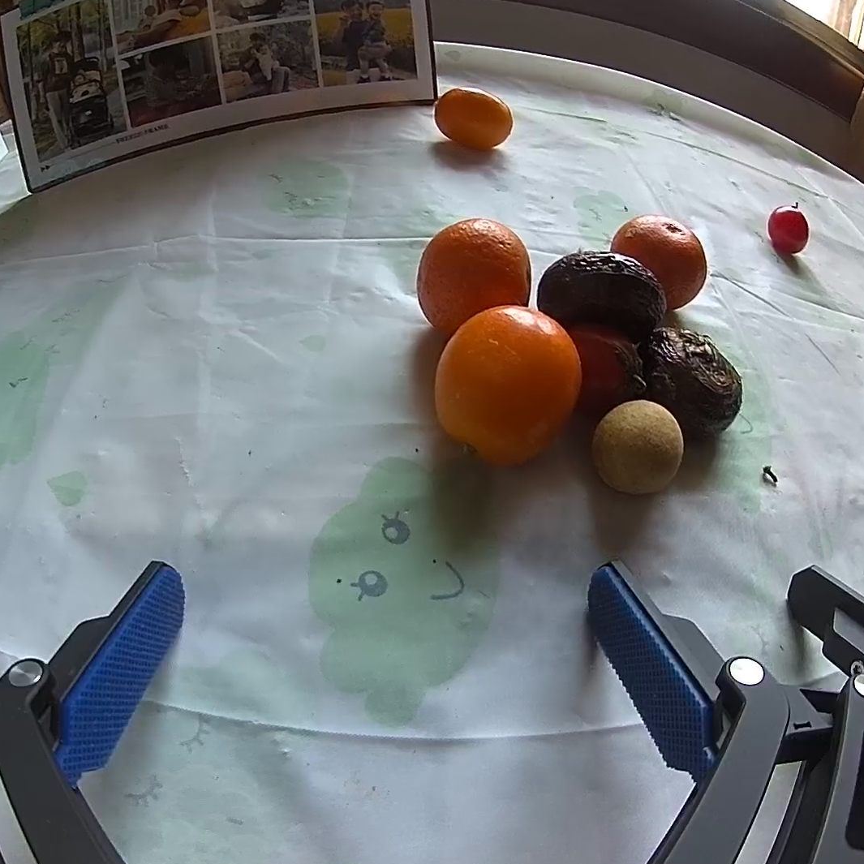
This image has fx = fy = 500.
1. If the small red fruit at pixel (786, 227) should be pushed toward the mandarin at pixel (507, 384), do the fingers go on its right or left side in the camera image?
Right.
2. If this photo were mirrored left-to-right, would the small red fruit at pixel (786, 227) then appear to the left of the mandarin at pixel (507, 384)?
Yes.
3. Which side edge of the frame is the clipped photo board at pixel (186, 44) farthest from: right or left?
Right.
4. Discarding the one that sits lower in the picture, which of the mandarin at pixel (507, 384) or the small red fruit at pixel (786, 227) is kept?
The small red fruit.
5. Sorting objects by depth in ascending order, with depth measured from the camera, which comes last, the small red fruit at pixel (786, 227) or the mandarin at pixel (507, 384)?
The small red fruit.
